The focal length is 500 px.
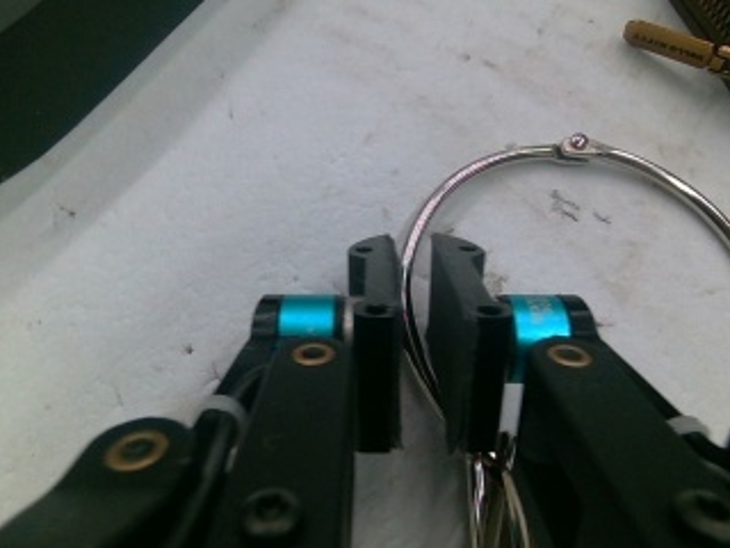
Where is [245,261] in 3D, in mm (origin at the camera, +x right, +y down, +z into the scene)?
(-28, -3, 116)

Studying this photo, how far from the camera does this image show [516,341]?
78mm

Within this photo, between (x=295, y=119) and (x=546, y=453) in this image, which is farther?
(x=295, y=119)

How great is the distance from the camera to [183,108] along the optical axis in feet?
0.43

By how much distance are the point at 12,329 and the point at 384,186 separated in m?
0.09

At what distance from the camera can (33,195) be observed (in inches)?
4.70

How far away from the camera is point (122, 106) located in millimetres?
129

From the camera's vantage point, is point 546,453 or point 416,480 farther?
point 416,480

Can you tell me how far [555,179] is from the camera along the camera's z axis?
12.7 centimetres

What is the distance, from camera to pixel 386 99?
13.4 centimetres

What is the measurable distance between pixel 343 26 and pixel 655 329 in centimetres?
11.6

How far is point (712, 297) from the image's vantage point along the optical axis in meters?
0.12

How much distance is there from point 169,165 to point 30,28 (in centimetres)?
3.8

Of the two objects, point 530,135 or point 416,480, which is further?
point 530,135

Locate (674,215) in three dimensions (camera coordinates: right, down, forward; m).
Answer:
(0.079, -0.015, 0.125)

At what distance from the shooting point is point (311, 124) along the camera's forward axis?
0.426 feet

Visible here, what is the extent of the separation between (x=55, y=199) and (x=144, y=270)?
1.18 inches

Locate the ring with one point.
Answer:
[683, 195]
